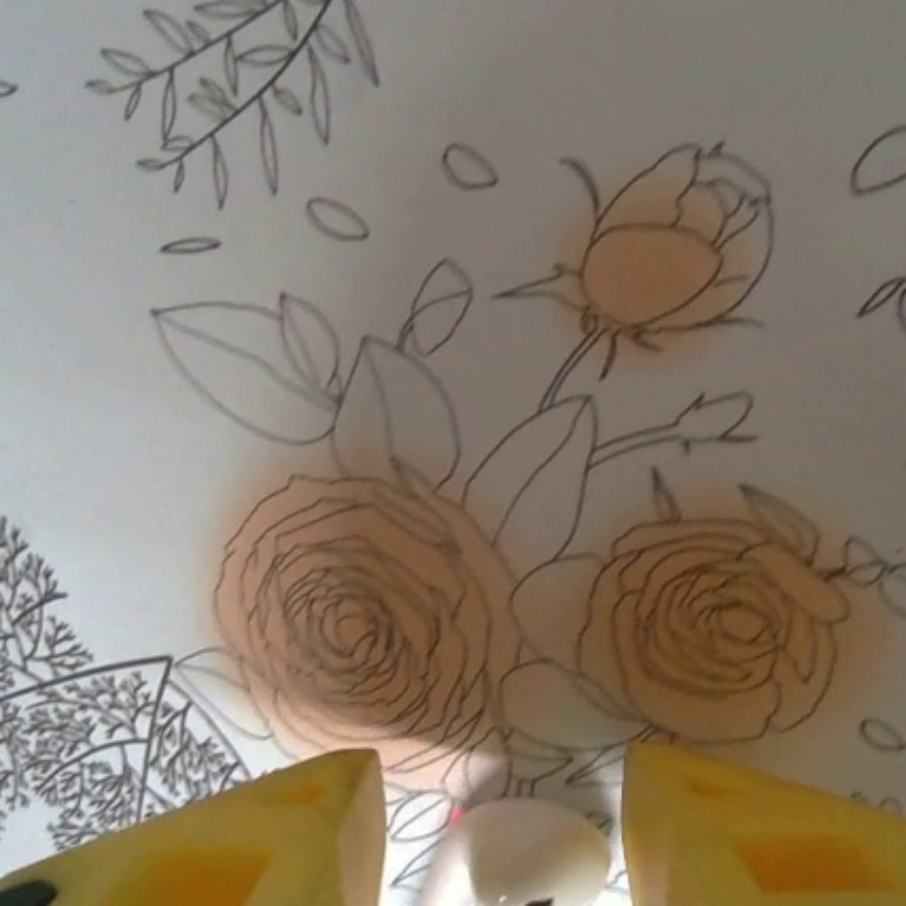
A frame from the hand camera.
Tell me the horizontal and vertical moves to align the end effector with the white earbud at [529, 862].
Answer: 0.003 meters to the right, 0.010 meters down
